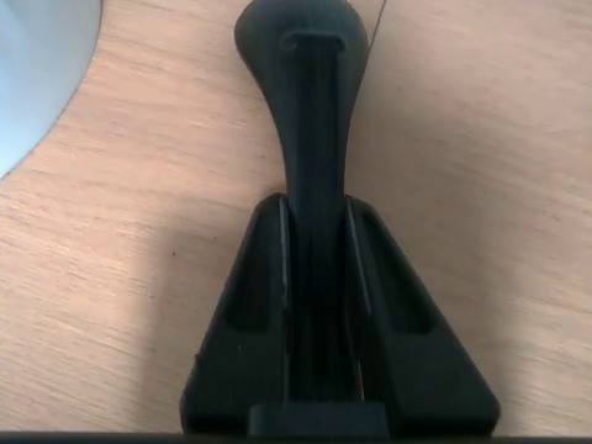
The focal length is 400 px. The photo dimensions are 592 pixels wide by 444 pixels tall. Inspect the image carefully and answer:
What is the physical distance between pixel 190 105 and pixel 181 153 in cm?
1.8

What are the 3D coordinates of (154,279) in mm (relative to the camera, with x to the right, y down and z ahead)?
(-43, 18, 123)

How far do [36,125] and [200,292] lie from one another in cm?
7.9

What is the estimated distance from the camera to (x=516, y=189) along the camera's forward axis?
0.136 m

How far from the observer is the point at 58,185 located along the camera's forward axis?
0.130 m

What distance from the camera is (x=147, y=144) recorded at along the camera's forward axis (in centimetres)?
13.6

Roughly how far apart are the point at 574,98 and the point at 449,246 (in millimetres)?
76

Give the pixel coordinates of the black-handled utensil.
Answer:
[311,147]

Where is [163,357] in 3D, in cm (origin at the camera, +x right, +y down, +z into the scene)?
(-3.9, 3.9, 11.6)

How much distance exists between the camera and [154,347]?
11.6 cm

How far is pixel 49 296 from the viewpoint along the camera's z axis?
12.0 cm

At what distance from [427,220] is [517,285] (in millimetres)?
33

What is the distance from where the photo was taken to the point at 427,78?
148mm

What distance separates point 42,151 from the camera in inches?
5.23

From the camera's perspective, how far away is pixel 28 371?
11.3 centimetres
